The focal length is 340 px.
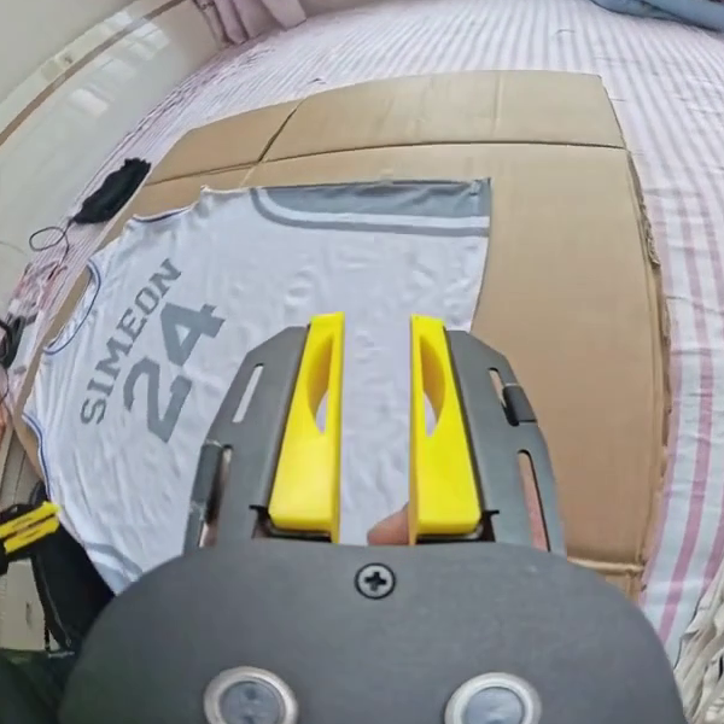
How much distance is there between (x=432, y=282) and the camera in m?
0.43

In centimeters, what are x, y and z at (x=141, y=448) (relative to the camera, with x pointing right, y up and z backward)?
(-36.3, -15.2, -49.2)

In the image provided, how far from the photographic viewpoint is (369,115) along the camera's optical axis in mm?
644

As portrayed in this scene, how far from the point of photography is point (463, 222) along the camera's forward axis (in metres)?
0.45

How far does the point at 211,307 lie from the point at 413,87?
0.69 metres

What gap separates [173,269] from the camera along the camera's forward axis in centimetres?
64.3

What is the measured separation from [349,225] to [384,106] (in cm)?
39.0

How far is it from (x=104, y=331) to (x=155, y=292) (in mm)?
176

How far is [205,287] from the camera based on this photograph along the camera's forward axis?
580 millimetres

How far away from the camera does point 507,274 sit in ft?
1.32

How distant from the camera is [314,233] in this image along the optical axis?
538 mm

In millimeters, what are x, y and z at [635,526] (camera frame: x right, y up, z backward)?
(271, -176, -257)

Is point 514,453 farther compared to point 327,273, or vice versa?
point 327,273

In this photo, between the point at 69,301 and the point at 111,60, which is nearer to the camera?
the point at 69,301

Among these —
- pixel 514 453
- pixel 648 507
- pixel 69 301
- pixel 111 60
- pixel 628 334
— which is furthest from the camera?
pixel 111 60

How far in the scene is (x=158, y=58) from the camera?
1.20 meters

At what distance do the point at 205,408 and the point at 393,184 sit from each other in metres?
0.47

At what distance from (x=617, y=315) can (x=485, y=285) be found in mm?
170

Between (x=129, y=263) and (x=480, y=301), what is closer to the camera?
(x=480, y=301)

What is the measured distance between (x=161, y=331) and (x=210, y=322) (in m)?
0.13

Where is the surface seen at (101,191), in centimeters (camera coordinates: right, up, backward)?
(-109.0, 66.4, -104.4)

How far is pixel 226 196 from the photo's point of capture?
0.69 meters

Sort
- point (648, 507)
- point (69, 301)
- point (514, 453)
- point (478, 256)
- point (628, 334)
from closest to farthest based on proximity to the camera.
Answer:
point (514, 453) → point (648, 507) → point (628, 334) → point (478, 256) → point (69, 301)
